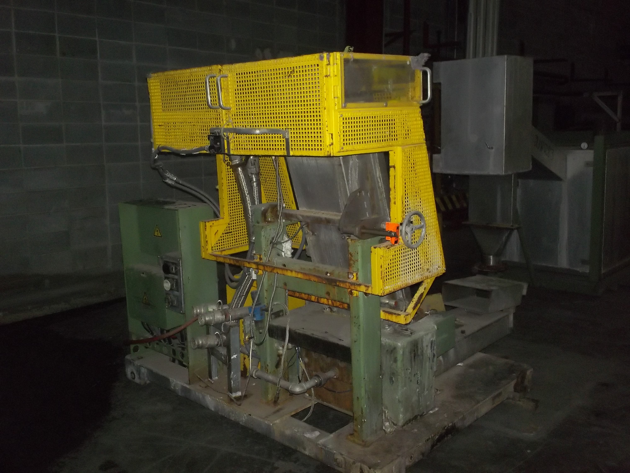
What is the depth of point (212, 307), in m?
4.111
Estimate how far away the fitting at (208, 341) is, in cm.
412.6
